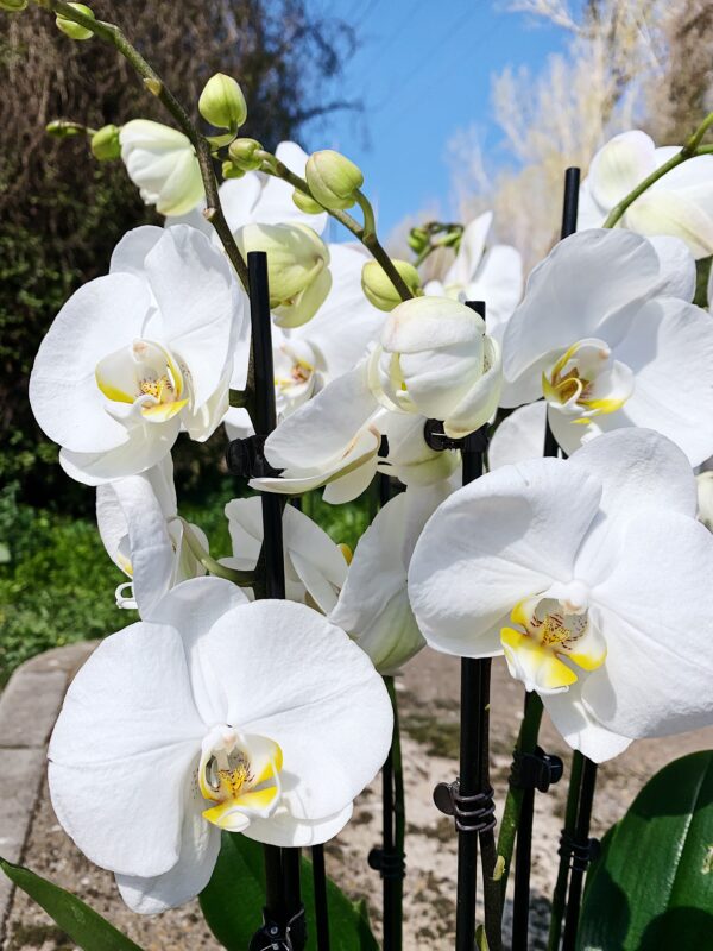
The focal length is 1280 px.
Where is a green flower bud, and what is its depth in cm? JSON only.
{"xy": [290, 269], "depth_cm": 42.2}
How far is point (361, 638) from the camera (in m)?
0.381
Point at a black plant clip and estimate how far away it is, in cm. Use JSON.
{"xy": [466, 807], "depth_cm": 41.9}
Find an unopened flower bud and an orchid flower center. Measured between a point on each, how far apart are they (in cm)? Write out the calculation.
Unopened flower bud: at (437, 364), depth ≈ 34.9 cm
Orchid flower center: at (553, 638), depth ≈ 36.3 cm
Difference across the image ≈ 8.4 cm
Depth difference = 36.3 - 34.9 = 1.4 cm
Total distance = √(difference across the image² + depth difference²) = √(8.4² + 1.4²) = 8.5 cm
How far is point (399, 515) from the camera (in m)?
0.380
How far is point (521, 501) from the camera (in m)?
0.348
